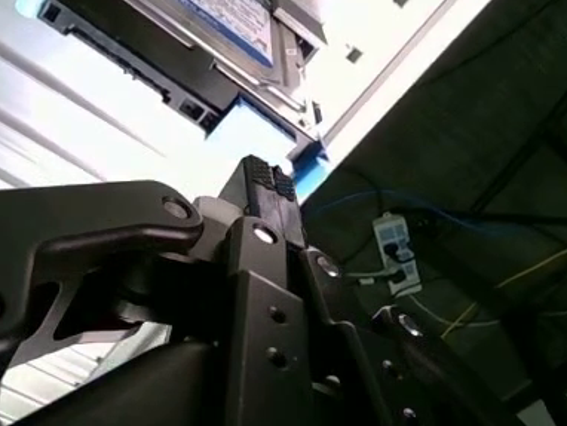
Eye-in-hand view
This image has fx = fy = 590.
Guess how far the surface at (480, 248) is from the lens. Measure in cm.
145.2 cm

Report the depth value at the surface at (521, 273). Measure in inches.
59.1 in

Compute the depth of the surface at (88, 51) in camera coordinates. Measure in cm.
34.3 cm

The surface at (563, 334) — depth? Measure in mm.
1618 mm

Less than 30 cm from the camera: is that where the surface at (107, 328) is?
yep

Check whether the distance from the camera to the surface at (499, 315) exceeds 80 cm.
yep

